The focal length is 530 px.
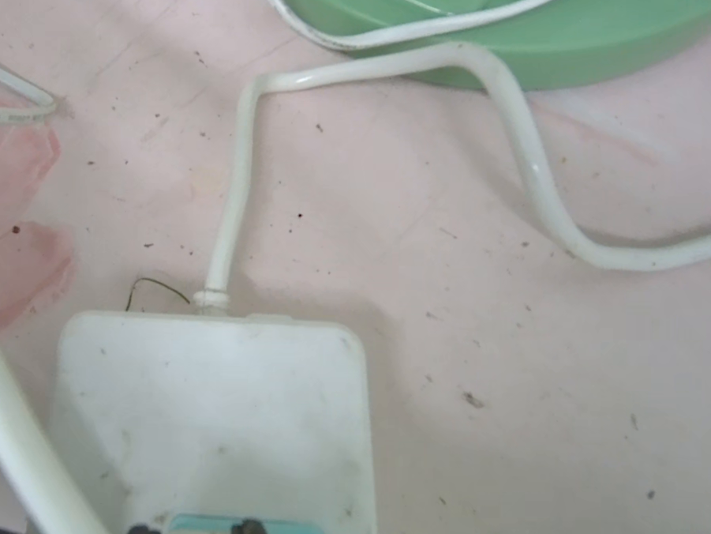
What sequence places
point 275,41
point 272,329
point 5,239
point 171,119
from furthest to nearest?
point 275,41 > point 171,119 > point 5,239 > point 272,329

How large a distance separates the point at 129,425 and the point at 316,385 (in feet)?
0.149

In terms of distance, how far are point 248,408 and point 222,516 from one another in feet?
0.073

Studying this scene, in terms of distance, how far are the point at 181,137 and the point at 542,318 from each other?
0.128m

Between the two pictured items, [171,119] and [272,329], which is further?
[171,119]

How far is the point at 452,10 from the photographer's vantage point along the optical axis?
197 millimetres

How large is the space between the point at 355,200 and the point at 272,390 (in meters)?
0.079

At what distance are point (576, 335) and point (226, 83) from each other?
13.8cm

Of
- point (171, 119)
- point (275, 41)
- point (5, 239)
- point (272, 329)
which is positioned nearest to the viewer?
point (272, 329)

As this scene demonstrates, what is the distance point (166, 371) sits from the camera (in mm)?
121

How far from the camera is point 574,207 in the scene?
203mm

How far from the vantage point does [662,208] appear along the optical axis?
210 millimetres

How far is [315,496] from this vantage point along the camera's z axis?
0.399ft

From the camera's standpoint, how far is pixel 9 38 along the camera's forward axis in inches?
7.22

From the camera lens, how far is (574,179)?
0.208 m

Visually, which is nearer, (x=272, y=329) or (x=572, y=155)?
(x=272, y=329)

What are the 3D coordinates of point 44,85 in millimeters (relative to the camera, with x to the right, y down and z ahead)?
(-117, -66, 178)

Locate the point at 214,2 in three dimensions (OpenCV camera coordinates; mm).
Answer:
(-58, -102, 210)

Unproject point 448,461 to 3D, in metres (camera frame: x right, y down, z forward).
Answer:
(0.023, 0.049, 0.161)

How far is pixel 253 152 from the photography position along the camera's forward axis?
7.31 inches

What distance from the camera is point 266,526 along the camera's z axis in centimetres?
11.3

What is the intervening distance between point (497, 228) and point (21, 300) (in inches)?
6.11

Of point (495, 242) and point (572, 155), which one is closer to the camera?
point (495, 242)
